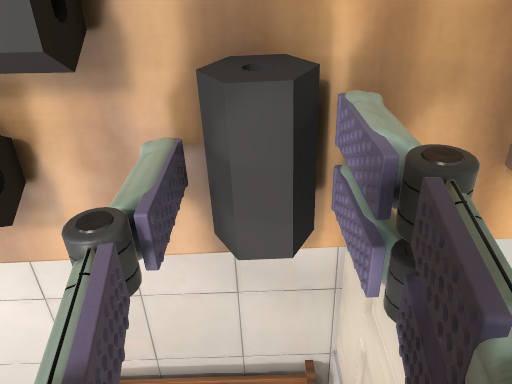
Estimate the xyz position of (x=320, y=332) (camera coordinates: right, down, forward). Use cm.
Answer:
(21.6, 47.0, 138.7)

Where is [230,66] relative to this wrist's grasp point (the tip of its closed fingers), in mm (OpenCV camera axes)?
(-9, -36, -1)

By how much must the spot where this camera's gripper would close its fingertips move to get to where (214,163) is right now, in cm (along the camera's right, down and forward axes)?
(-1.5, -0.6, 0.7)

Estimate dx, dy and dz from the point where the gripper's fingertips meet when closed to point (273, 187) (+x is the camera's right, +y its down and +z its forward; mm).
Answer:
(4, 2, -1)

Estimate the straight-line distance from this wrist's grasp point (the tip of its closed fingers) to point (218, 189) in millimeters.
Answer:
18

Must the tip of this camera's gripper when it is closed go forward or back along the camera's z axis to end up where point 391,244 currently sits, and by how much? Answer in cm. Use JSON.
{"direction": "back", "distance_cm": 1.9}

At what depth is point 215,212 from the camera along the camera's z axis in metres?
0.151

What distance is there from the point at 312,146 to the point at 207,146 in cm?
3.5

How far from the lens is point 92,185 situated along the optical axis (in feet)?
0.547

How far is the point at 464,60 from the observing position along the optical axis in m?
0.143

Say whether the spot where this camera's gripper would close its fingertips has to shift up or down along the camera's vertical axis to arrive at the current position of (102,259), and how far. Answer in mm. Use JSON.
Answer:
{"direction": "down", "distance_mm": 17}

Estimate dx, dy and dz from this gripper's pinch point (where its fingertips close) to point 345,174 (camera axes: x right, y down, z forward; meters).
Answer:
(0.029, -0.003, 0.009)

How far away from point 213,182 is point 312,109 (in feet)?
0.137

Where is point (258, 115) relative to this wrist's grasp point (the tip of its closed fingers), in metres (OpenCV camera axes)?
(-0.001, -0.018, -0.013)

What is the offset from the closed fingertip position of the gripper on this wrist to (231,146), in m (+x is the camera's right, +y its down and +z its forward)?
(-0.009, -0.010, -0.008)

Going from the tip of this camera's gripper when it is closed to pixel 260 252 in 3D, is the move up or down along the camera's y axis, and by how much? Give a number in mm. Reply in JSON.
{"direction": "down", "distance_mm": 24}

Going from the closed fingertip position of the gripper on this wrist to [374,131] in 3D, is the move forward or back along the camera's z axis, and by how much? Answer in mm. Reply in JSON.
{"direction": "back", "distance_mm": 25}

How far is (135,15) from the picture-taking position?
0.135 meters

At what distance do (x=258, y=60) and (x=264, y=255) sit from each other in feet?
0.214

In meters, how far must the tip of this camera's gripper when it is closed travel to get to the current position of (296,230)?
0.023
